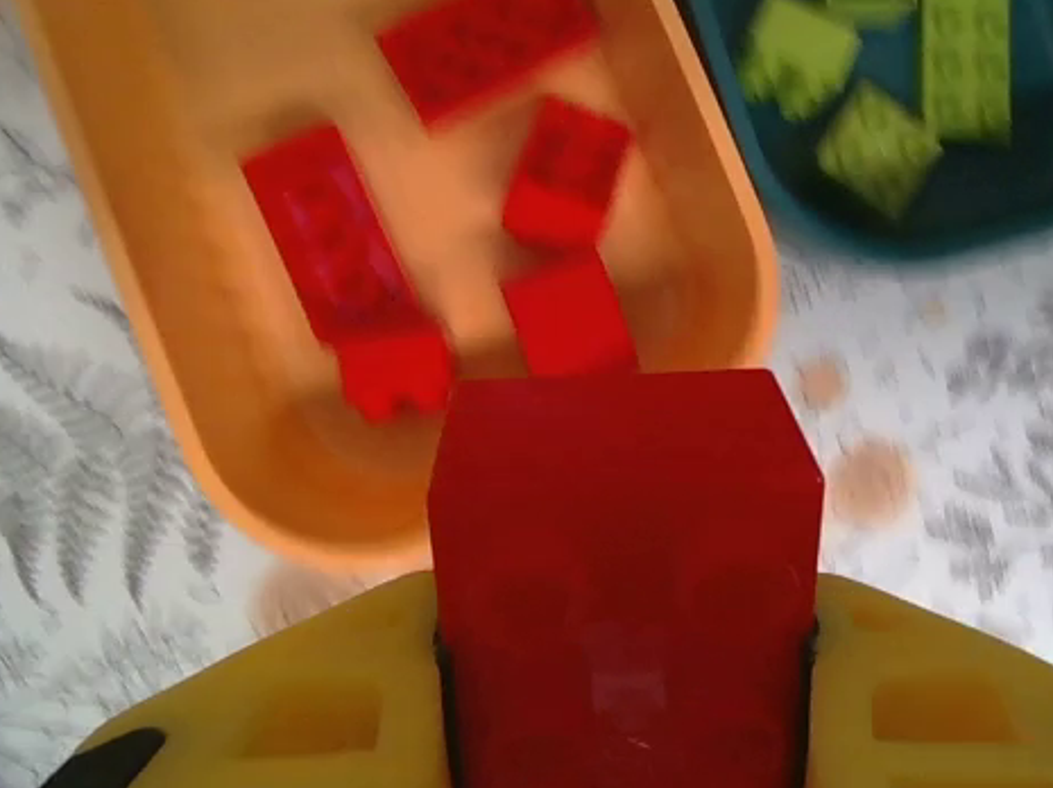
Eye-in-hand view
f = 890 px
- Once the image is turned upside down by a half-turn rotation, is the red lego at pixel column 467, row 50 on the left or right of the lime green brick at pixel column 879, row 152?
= right
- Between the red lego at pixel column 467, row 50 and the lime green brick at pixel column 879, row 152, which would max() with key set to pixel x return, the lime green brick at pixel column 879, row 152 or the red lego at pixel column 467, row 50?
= the lime green brick
